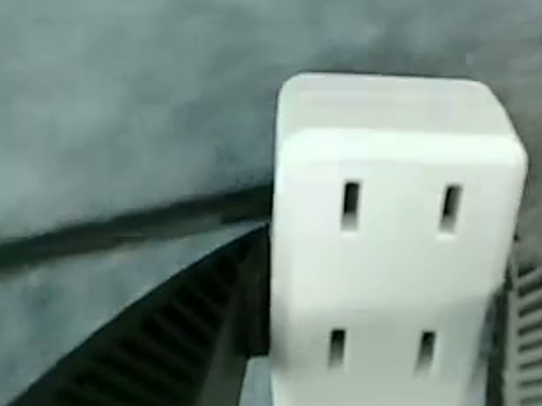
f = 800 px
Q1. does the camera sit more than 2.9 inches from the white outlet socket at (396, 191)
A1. Yes.

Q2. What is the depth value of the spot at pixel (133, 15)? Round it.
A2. About 4 inches.

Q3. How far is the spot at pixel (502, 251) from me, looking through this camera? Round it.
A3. About 4 inches.

